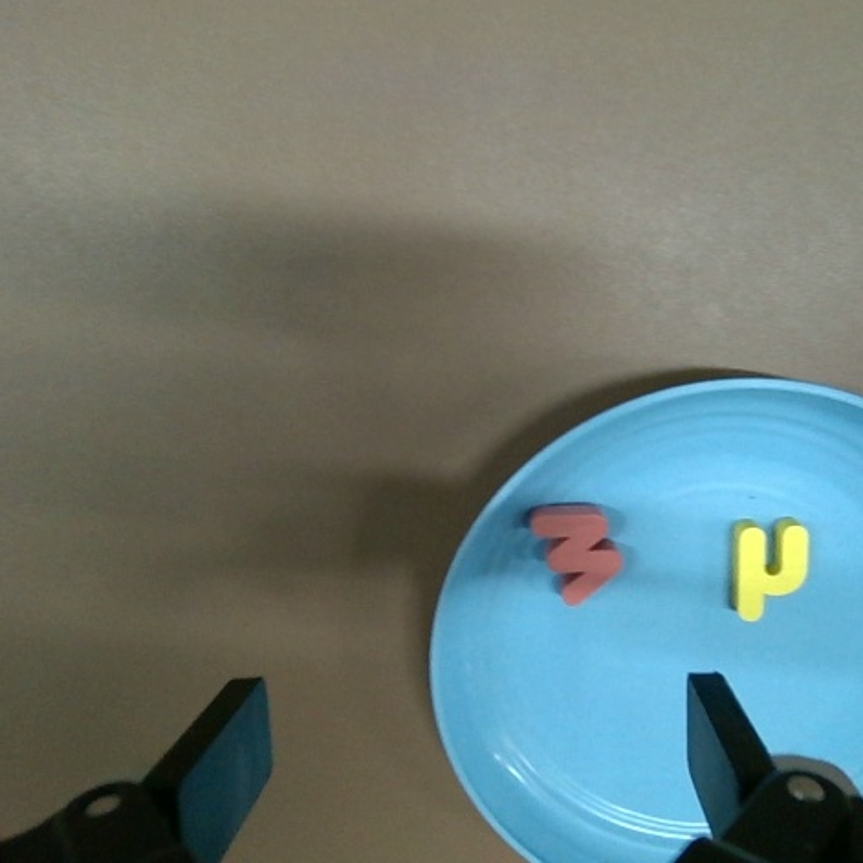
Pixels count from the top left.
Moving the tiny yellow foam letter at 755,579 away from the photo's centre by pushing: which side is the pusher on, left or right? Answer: left
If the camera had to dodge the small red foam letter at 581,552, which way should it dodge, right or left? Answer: left
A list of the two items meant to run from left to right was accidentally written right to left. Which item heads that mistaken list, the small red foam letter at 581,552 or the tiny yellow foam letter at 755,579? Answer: the tiny yellow foam letter
